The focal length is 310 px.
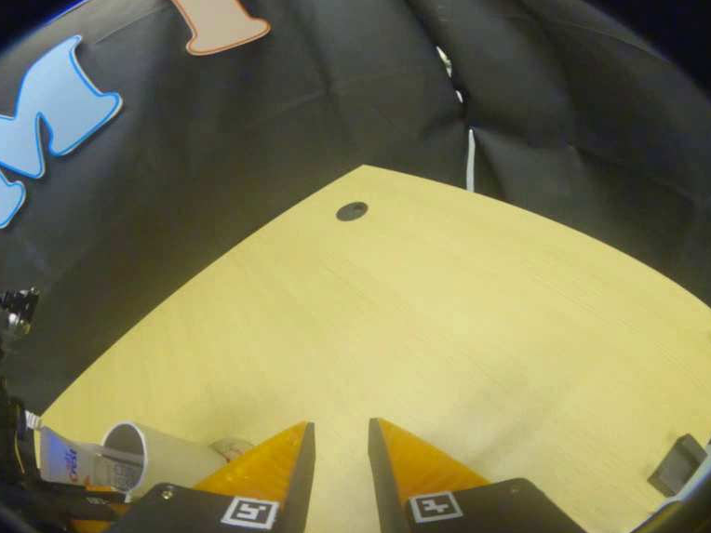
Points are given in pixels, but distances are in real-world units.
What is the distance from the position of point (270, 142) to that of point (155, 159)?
20.5 centimetres

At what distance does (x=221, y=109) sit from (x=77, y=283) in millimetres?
437

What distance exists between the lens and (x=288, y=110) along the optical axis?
489 mm

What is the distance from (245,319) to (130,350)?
0.926 feet

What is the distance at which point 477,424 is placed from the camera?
0.193 metres

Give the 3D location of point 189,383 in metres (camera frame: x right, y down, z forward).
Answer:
(-0.216, 0.166, 0.329)

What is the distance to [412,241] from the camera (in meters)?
0.400

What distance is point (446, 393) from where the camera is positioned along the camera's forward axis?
22.6 cm

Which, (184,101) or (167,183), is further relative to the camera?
(167,183)

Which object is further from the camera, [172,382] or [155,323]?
[155,323]

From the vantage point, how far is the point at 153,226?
0.450 meters

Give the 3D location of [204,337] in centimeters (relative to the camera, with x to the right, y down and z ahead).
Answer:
(-21.6, 10.8, 39.1)

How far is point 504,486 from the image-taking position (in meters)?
0.062

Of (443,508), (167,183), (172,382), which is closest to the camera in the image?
(443,508)

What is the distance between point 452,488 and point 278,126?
0.594 m

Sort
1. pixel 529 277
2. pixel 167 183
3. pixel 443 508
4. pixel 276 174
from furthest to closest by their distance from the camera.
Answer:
pixel 276 174 → pixel 167 183 → pixel 529 277 → pixel 443 508

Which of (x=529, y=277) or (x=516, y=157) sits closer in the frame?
(x=529, y=277)

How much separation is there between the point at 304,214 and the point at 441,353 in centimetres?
40.3

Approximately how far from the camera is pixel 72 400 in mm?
388

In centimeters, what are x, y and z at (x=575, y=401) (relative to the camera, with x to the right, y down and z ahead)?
(18.2, 10.9, 17.6)

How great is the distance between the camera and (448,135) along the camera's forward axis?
622mm

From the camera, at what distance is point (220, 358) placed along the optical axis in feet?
1.136

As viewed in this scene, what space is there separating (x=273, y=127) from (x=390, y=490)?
1.910 ft
